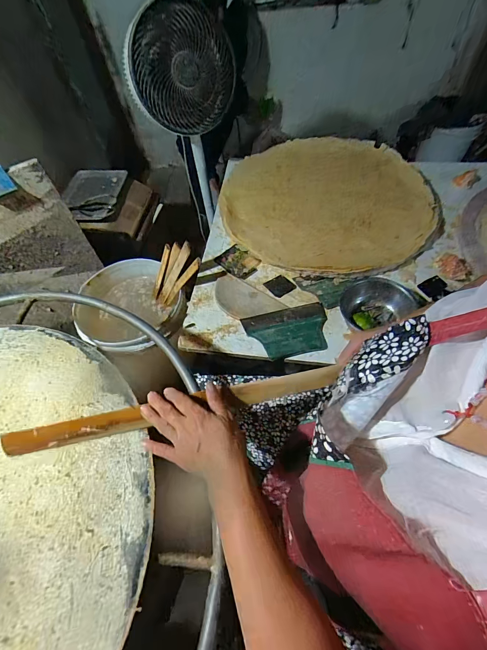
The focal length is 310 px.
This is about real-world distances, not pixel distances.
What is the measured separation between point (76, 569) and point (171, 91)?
1.02 metres

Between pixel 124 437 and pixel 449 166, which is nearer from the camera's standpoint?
pixel 124 437

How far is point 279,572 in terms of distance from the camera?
27.8cm

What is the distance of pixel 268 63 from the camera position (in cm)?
157.8

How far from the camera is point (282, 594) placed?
0.27 metres

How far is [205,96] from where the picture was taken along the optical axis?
2.862 feet

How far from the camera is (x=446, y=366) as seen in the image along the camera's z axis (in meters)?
0.25

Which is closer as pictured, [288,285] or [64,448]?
[64,448]

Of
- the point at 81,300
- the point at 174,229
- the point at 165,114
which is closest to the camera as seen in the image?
the point at 81,300

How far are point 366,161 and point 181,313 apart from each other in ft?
2.56

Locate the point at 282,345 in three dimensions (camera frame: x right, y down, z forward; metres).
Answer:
(0.087, 0.045, 0.694)

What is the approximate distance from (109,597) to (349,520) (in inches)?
12.85

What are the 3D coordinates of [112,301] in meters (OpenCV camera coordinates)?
(-0.373, -0.067, 0.896)

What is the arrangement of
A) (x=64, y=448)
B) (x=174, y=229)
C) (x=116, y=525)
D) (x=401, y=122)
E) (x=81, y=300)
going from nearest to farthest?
(x=116, y=525) → (x=64, y=448) → (x=81, y=300) → (x=174, y=229) → (x=401, y=122)

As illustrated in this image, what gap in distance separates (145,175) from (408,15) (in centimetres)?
182.2

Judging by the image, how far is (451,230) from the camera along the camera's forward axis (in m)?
0.87

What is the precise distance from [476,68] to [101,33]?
6.568 feet

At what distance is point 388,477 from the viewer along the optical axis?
21.1 cm

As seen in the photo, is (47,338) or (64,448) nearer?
(64,448)

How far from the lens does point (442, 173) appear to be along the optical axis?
3.262 ft

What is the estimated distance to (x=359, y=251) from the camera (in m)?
0.83

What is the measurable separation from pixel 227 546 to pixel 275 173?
3.348ft

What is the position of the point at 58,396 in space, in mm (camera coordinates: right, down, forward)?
(-294, 113, 497)
